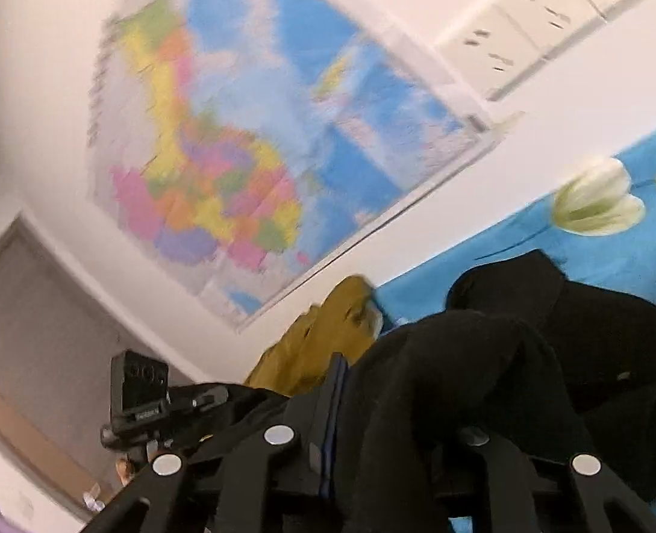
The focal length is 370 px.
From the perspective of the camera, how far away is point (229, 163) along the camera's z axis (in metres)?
0.61

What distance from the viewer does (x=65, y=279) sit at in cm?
149.0

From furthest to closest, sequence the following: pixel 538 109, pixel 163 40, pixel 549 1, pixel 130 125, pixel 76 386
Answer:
1. pixel 76 386
2. pixel 130 125
3. pixel 163 40
4. pixel 538 109
5. pixel 549 1

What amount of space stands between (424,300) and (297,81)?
1.282 feet

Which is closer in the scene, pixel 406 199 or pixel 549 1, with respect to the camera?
pixel 549 1

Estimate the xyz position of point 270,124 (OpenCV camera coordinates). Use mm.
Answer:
(-88, -207, 514)

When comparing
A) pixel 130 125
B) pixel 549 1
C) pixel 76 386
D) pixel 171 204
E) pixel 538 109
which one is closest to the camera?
pixel 549 1

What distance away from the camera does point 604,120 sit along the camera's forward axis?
301mm

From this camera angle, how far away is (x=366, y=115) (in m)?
0.44

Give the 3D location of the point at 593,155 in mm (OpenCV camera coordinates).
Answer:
(304, -133, 337)

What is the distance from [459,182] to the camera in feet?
1.48

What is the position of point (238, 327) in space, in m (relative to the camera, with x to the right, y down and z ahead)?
(-0.275, 0.184, 1.095)

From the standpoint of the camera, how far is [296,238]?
26.59 inches

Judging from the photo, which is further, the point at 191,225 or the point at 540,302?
the point at 191,225

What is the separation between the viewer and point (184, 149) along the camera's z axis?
630 mm

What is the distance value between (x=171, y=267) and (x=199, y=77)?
63.6 cm

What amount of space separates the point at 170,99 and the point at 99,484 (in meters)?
1.65

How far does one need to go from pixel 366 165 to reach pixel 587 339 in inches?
14.10

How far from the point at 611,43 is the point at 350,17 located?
28.7 centimetres

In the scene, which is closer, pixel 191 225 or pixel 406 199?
pixel 406 199

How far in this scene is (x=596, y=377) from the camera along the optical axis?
212 mm

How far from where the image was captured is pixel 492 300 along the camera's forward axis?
1.265 ft

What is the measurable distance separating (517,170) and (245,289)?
2.235ft
